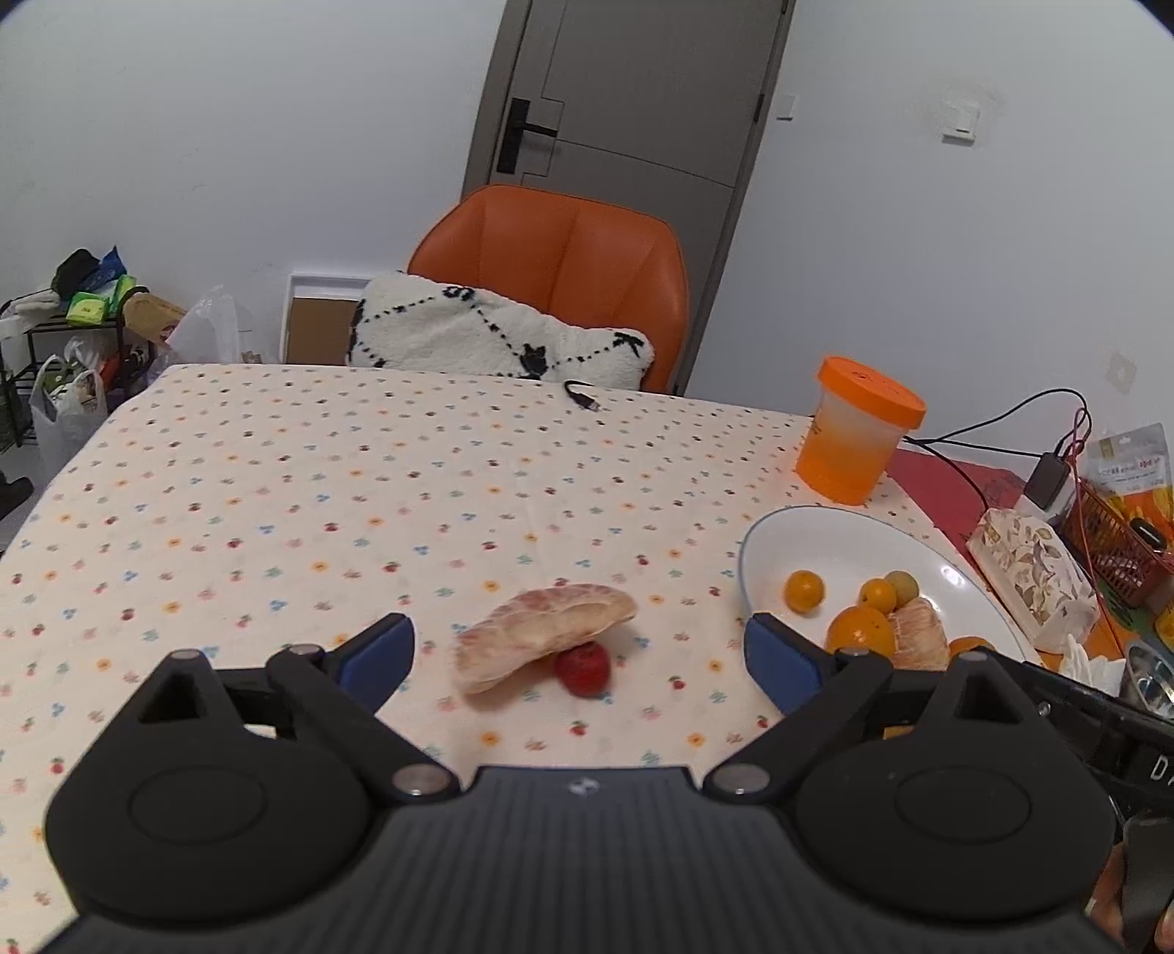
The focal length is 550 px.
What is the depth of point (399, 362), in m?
0.75
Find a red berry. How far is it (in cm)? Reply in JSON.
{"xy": [585, 667], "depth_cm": 21.6}
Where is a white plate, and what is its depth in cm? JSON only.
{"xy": [850, 548], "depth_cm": 32.7}
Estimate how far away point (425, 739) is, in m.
0.19
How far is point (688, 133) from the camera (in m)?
1.40
